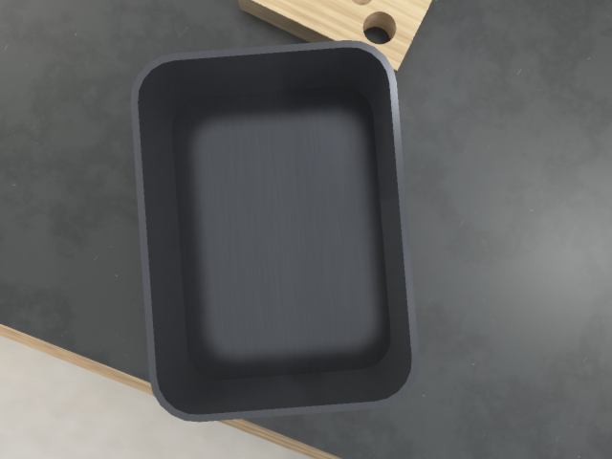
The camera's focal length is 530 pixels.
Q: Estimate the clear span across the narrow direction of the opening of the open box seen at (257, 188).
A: 21.9cm
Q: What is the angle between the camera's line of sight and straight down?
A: 2 deg
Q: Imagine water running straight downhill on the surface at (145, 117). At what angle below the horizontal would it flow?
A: 90 deg
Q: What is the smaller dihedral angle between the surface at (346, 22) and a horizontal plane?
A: 0 deg
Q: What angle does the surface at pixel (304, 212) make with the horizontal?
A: 0 deg
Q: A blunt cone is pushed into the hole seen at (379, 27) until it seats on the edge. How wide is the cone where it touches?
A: 3.4cm
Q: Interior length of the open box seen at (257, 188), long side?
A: 30.6cm
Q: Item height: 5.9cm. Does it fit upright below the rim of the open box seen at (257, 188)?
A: yes
